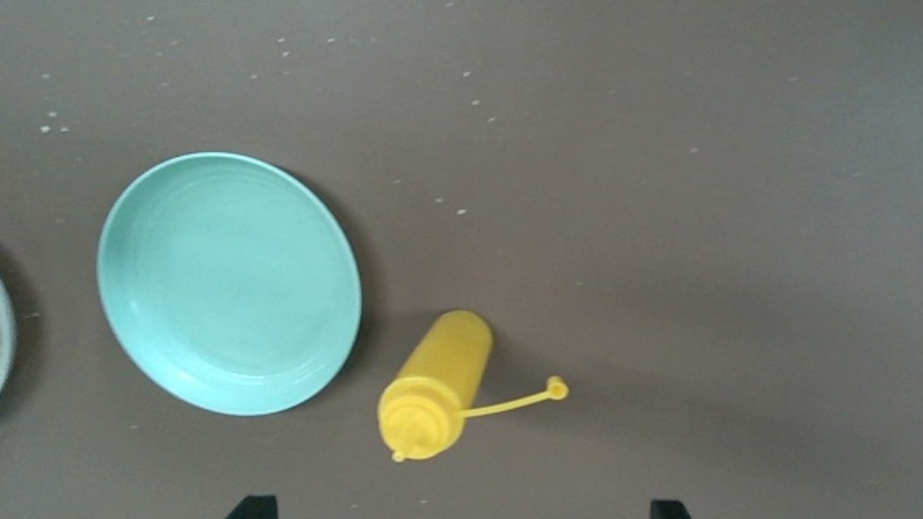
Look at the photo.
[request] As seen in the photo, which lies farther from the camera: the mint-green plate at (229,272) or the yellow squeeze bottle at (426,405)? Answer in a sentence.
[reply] Comparing the yellow squeeze bottle at (426,405) and the mint-green plate at (229,272), the more distant object is the mint-green plate.
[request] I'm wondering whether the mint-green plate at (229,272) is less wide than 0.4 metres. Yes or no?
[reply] Yes.
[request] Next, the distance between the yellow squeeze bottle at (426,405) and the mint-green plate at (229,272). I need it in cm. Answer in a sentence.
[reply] The mint-green plate at (229,272) lies at a distance from the yellow squeeze bottle at (426,405) of about 23.2 centimetres.
